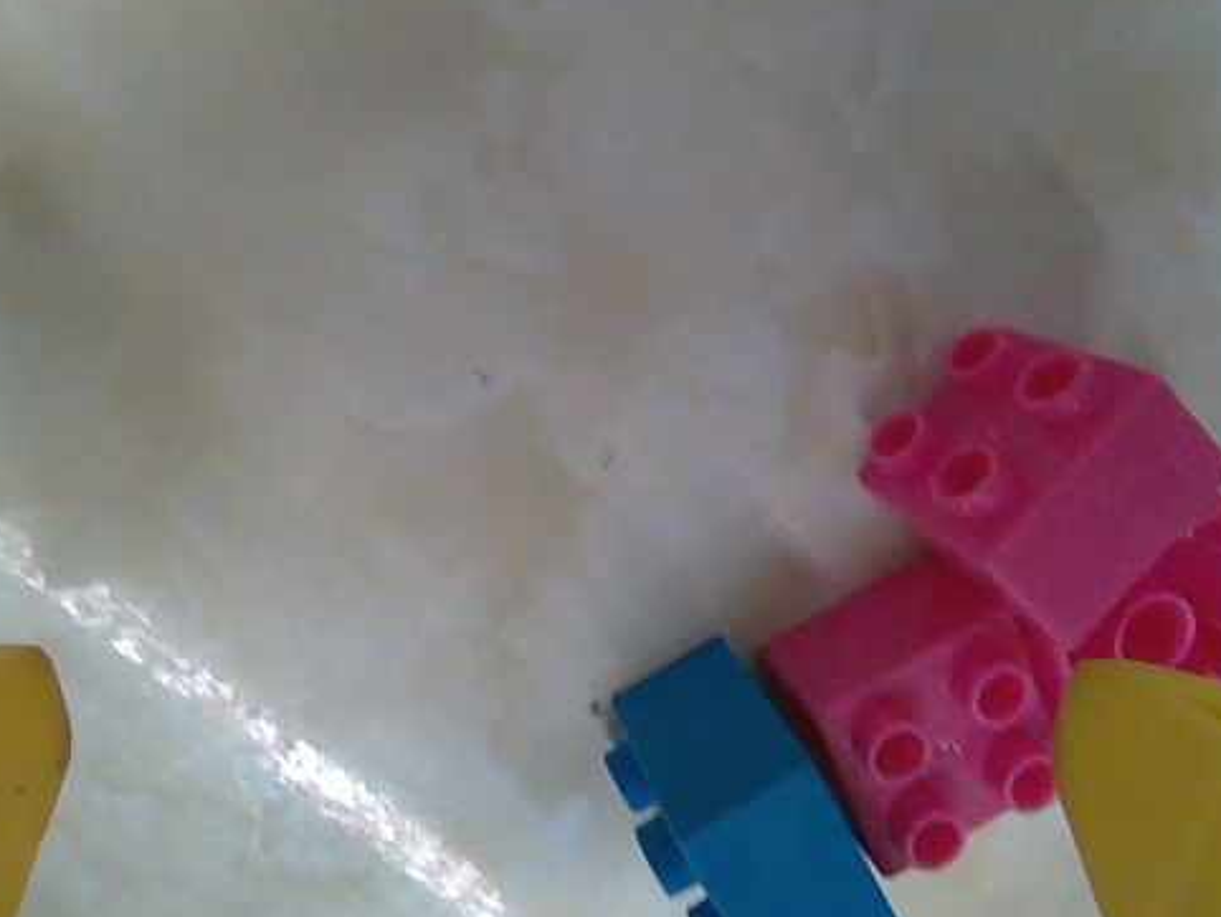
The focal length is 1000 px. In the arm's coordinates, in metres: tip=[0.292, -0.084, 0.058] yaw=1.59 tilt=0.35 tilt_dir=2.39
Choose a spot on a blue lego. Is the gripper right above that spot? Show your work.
Blue lego: at (746, 827)
Where the gripper would land: (474, 524)
Gap right in the picture ≈ 0.027 m
Gap up in the picture ≈ -0.029 m
Picture right, in the arm's axes = (cos(yaw), sin(yaw)) = (cos(1.59), sin(1.59)) = (-0.019, 1.000)
Picture up, in the arm's axes = (-sin(yaw), cos(yaw)) = (-1.000, -0.019)
Move = gap right * picture right + gap up * picture up = 0.027 * (-0.019, 1.000) + (-0.029) * (-1.000, -0.019) = (0.028, 0.028) m
Goal = tip + move = (0.292, -0.084) + (0.028, 0.028) = (0.320, -0.056) m
Distance to move = sqrt(0.028^2 + 0.028^2) = 0.040 m
Lined up (within 0.02 m)? 0.040 >= 0.02, so no
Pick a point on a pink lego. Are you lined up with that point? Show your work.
Pink lego: at (918, 690)
Where the gripper would land: (474, 524)
Gap right in the picture ≈ 0.058 m
Gap up in the picture ≈ -0.021 m
Picture right, in the arm's axes = (cos(yaw), sin(yaw)) = (cos(1.59), sin(1.59)) = (-0.019, 1.000)
Picture up, in the arm's axes = (-sin(yaw), cos(yaw)) = (-1.000, -0.019)
Move = gap right * picture right + gap up * picture up = 0.058 * (-0.019, 1.000) + (-0.021) * (-1.000, -0.019) = (0.020, 0.058) m
Goal = tip + move = (0.292, -0.084) + (0.020, 0.058) = (0.312, -0.026) m
Distance to move = sqrt(0.020^2 + 0.058^2) = 0.061 m
Lined up (within 0.02 m)? 0.061 >= 0.02, so no
